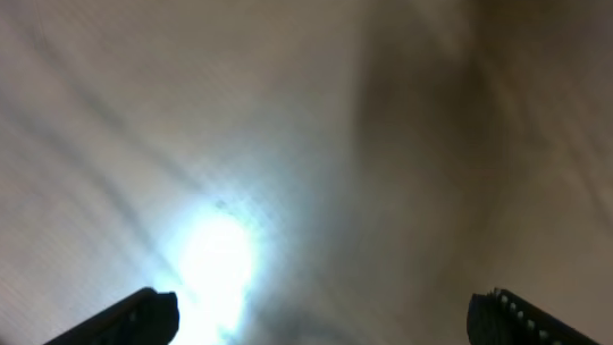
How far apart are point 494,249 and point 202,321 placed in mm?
218

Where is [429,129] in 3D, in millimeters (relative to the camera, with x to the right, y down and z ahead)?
(84, -29, 247)

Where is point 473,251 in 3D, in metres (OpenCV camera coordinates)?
(0.119, 0.056, 0.254)

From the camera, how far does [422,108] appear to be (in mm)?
245

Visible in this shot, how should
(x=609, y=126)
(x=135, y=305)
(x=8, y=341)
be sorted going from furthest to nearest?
1. (x=8, y=341)
2. (x=609, y=126)
3. (x=135, y=305)

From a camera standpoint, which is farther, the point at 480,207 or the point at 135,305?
the point at 480,207

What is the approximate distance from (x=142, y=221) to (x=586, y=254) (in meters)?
0.32

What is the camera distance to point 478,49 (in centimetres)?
23.9

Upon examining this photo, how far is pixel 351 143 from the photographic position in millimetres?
251

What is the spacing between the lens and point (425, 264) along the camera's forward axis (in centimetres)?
25.7

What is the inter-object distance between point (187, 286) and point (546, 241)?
0.26 m

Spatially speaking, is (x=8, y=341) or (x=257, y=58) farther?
(x=8, y=341)

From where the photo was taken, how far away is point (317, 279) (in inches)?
10.36

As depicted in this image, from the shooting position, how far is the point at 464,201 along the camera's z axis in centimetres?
25.0

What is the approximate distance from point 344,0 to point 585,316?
0.28m

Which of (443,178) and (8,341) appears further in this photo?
(8,341)

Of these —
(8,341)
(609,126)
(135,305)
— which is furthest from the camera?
(8,341)

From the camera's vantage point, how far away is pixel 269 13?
0.24 meters

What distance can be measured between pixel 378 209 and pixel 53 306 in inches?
9.81

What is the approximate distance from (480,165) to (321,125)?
0.369 feet

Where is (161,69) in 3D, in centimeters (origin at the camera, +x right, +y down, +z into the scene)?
(-9.7, -6.9, 25.3)

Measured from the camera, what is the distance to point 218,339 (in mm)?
273

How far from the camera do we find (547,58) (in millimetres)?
236
